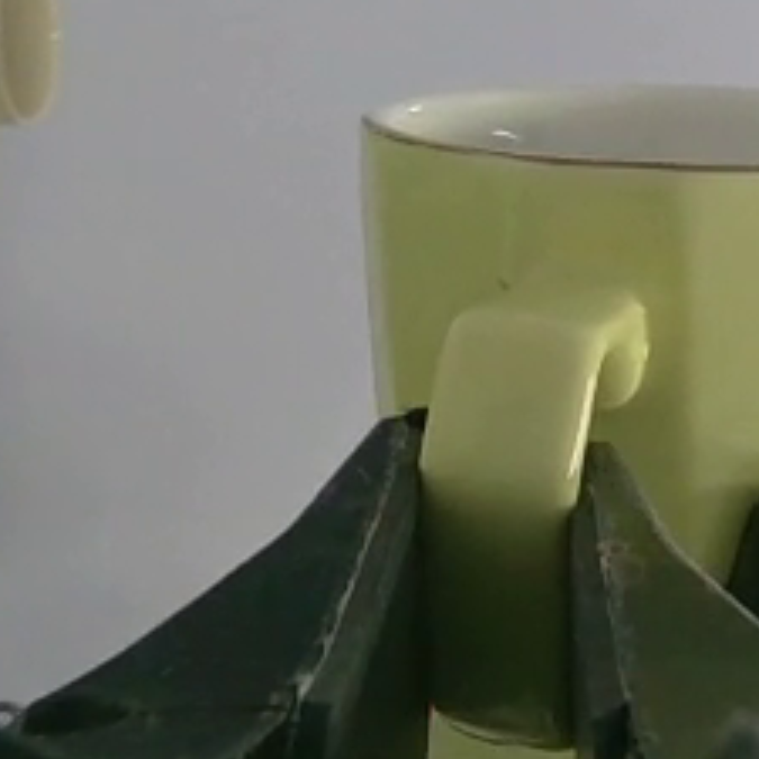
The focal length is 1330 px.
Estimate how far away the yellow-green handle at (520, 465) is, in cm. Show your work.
Real size: about 4.4 cm
Edges: (467, 726), (558, 283)
Size in pixels = sqrt((558 - 467)^2 + (726 - 283)^2) = 452 px
Depth = focal length * real size / size in pixels = 1330 * 4.4 / 452 = 12.9 cm
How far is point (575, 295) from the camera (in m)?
0.137
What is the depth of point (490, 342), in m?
0.126
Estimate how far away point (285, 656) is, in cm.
8.5
